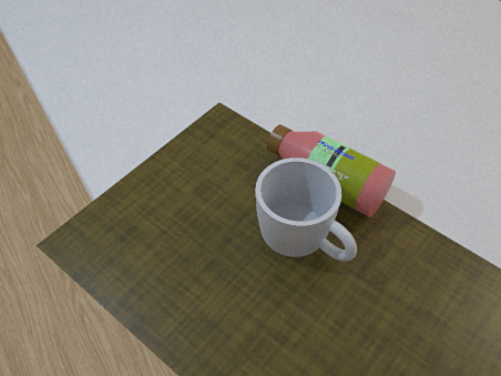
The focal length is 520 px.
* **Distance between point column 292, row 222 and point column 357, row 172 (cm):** 9.2
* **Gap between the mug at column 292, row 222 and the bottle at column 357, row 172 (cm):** 0.7
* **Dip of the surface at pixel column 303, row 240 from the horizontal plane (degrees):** 85
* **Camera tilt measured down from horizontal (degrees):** 52
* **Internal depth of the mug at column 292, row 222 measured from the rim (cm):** 5.8
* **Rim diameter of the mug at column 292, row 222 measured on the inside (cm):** 6.6
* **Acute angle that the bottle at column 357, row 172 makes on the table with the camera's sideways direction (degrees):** 36
